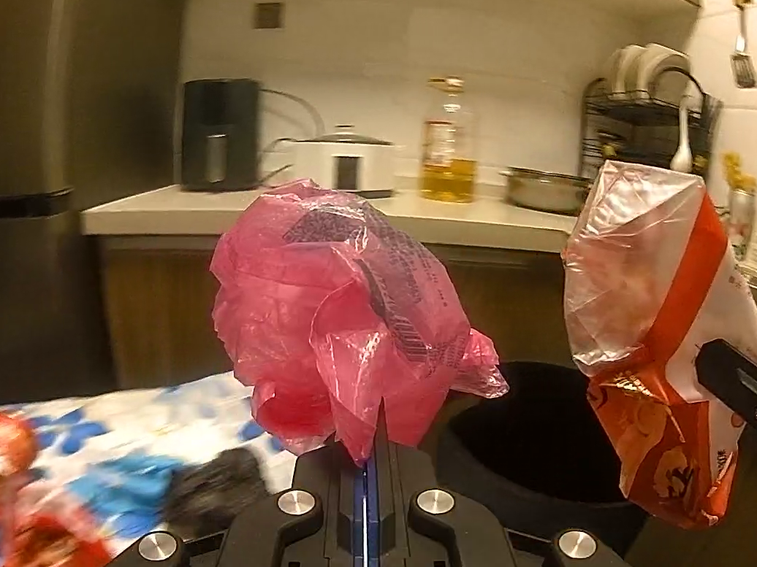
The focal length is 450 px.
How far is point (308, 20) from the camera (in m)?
1.182
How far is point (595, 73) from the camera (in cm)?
124.8
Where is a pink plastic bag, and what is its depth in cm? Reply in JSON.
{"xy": [336, 316], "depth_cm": 10.3}
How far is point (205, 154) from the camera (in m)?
1.031
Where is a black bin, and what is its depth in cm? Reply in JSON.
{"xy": [531, 454], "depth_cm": 48.0}
